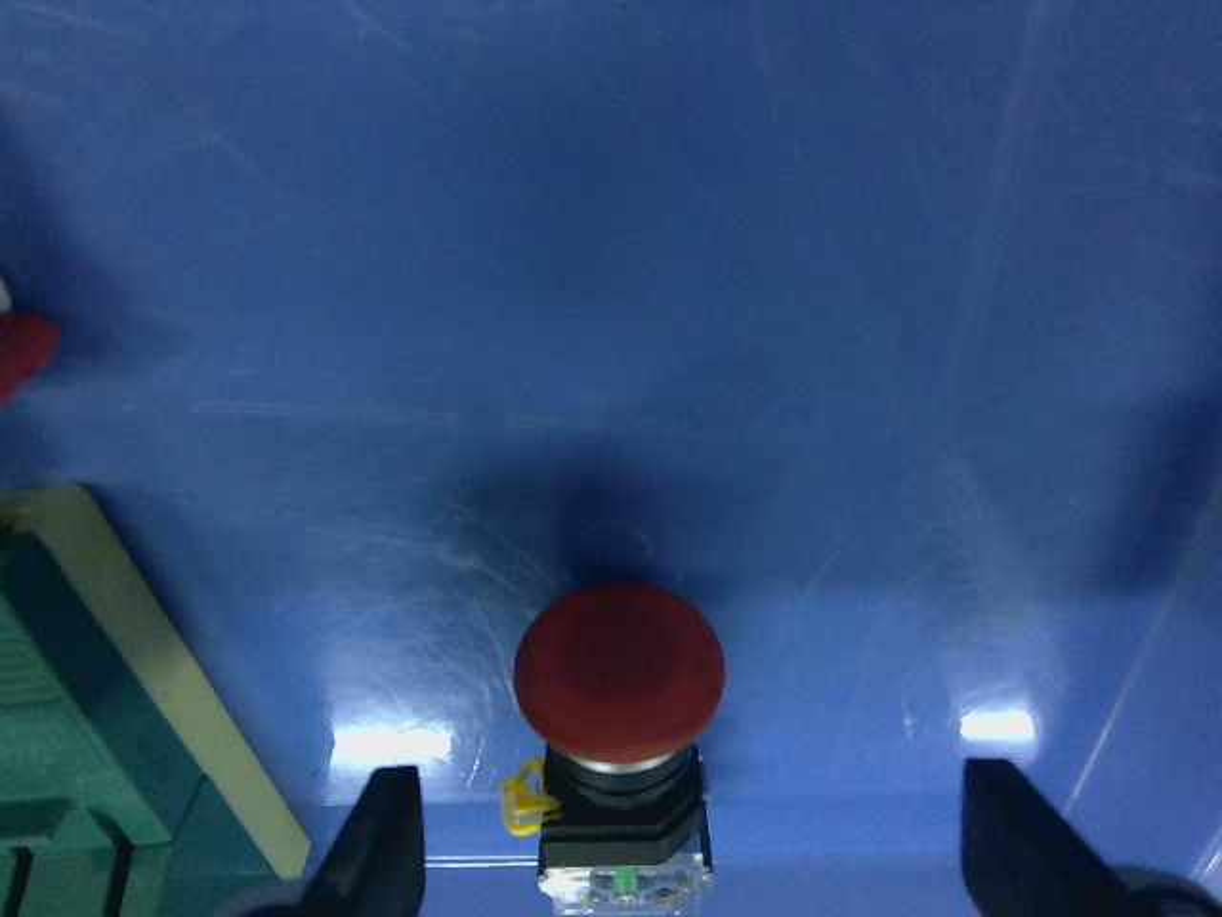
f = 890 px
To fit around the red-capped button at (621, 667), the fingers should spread 37 millimeters.
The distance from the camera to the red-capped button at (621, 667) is 157 millimeters.
